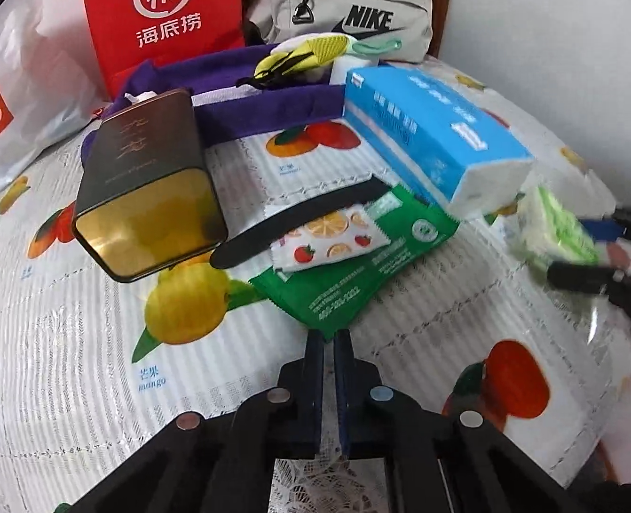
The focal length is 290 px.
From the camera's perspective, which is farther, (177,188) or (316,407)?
(177,188)

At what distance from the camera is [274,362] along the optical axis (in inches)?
5.11

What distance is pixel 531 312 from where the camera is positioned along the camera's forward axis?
14.6cm

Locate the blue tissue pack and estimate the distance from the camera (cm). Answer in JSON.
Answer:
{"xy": [430, 135], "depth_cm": 15.9}

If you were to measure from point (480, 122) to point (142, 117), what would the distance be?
234 millimetres

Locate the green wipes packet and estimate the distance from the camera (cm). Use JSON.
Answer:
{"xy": [355, 267], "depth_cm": 15.5}

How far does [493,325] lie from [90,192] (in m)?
0.232

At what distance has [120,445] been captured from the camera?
97mm

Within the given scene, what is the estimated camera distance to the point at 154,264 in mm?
154

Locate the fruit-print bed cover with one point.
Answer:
(73, 338)

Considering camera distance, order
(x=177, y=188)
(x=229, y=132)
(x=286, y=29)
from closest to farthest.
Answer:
(x=177, y=188), (x=229, y=132), (x=286, y=29)

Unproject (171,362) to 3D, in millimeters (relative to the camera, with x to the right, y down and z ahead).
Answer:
(-73, 52, 126)

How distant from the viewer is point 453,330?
0.460 ft

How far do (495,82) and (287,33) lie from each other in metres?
0.491

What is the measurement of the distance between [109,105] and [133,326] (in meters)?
0.383

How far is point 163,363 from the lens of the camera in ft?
0.410

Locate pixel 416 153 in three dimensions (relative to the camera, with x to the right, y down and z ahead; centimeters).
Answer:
(6.8, -7.0, 17.8)

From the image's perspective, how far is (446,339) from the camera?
13.7 cm

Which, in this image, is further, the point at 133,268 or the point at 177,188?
the point at 133,268

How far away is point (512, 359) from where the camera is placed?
129 millimetres

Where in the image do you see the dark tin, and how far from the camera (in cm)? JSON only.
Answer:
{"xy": [148, 182], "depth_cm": 11.4}

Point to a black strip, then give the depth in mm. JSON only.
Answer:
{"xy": [298, 220], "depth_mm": 175}

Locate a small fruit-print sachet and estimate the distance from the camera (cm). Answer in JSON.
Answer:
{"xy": [327, 239], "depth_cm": 16.4}
